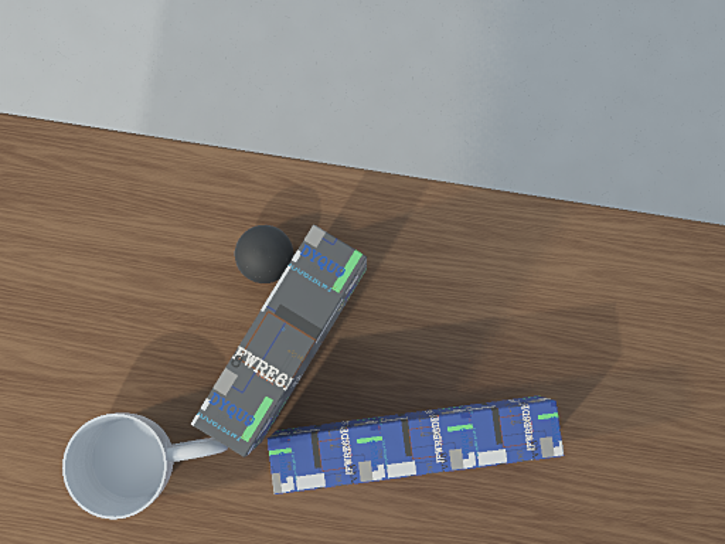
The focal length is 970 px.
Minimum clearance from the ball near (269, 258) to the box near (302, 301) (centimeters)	0.7 cm
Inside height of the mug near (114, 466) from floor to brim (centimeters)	5.0 cm
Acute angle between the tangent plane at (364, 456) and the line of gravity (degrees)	90 deg
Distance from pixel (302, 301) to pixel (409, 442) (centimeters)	12.1 cm
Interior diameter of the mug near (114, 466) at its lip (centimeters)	6.8 cm
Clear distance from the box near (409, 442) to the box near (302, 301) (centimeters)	0.5 cm
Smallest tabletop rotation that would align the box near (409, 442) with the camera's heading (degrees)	84 deg
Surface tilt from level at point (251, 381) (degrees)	0 deg
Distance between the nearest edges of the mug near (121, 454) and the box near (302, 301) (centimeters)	0.6 cm
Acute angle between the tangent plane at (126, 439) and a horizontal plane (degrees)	0 deg
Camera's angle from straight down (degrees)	5 deg
